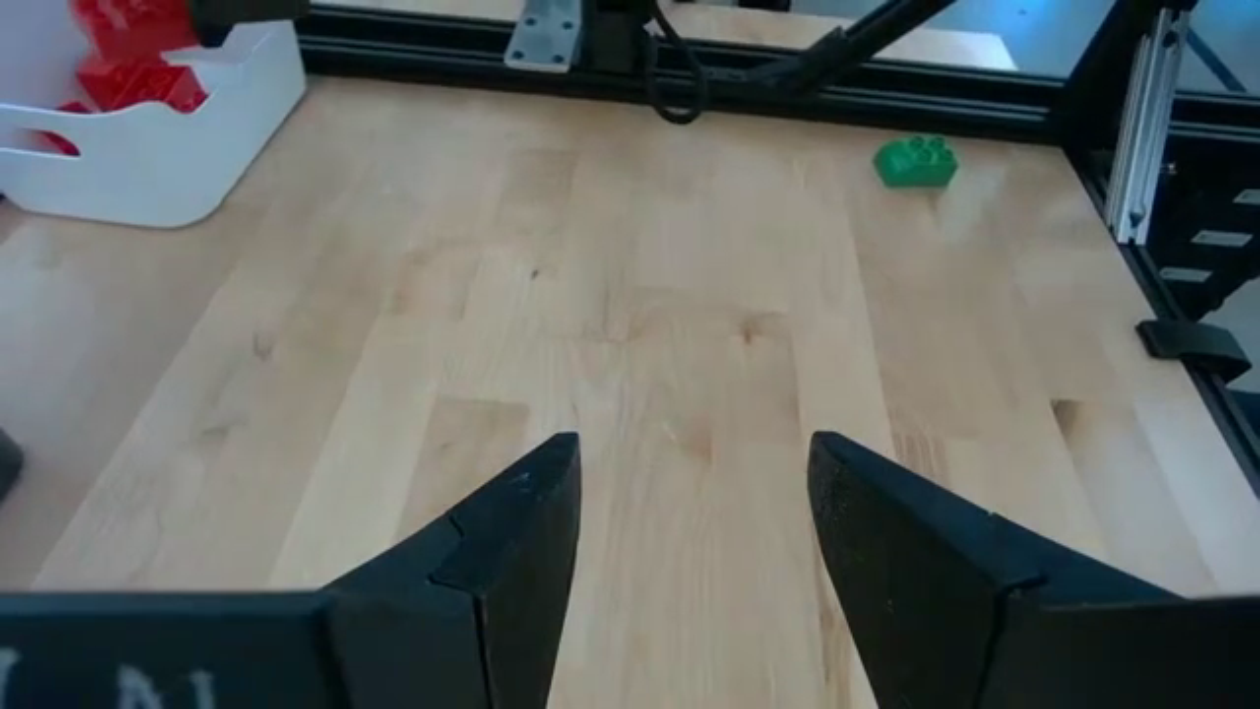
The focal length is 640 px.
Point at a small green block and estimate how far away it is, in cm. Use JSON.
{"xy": [916, 164], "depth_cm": 43.8}
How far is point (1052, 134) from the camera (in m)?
0.490
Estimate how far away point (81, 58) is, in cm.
41.9
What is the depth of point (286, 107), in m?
0.445
